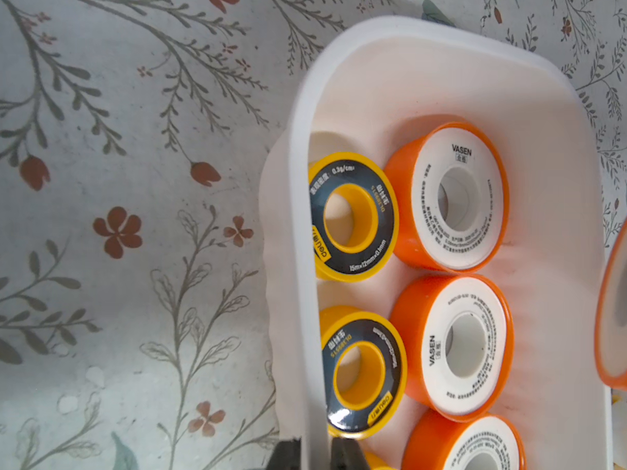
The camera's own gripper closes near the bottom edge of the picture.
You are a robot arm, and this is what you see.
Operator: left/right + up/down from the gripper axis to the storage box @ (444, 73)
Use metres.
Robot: 0.049 m right and 0.089 m up
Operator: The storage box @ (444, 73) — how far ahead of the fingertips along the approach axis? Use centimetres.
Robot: 9.9 cm
